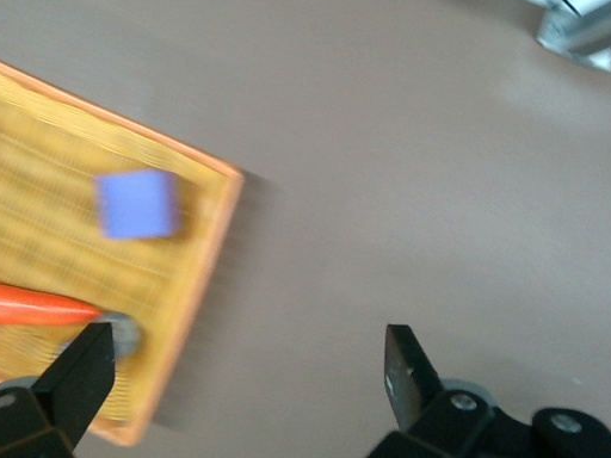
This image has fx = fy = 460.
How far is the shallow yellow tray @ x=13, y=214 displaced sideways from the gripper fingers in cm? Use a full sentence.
Compared with the fingertips, the shallow yellow tray sits off to the side by 27.5cm left.
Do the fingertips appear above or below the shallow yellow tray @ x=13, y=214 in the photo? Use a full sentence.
The fingertips appear below the shallow yellow tray @ x=13, y=214 in the photo.
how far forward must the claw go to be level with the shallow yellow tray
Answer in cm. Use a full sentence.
Measured along the approach axis, the fingertips are short of the shallow yellow tray by 33.1cm.
